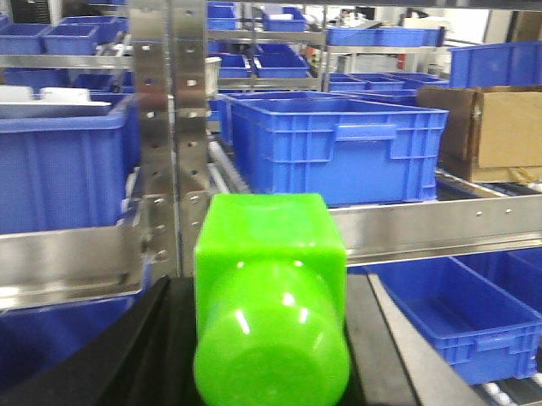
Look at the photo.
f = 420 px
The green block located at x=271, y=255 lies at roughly 4 inches from the camera.
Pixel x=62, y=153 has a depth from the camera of 22 inches.
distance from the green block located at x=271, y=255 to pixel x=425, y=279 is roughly 53 inches
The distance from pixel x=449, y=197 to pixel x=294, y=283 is 33 inches.
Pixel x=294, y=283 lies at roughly 3 inches from the camera.
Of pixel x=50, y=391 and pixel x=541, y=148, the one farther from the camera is pixel x=541, y=148.
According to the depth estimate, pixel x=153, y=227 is 25 inches from the camera.
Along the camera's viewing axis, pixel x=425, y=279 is 52 inches out.
